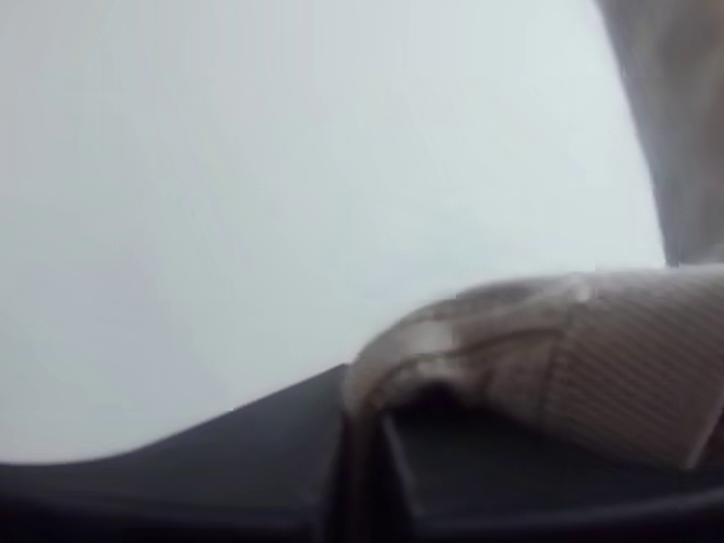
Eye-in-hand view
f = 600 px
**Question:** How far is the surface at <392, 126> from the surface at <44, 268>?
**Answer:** 420 mm

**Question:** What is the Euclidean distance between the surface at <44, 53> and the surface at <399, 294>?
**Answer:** 475 mm

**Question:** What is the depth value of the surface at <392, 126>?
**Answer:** 695 mm

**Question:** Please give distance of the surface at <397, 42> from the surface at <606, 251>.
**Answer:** 398 mm

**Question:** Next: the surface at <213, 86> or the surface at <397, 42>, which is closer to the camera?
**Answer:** the surface at <213, 86>

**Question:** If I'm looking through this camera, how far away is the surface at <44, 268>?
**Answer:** 524 mm

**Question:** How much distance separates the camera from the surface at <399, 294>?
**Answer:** 651 mm

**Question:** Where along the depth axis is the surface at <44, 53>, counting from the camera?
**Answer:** 558 mm

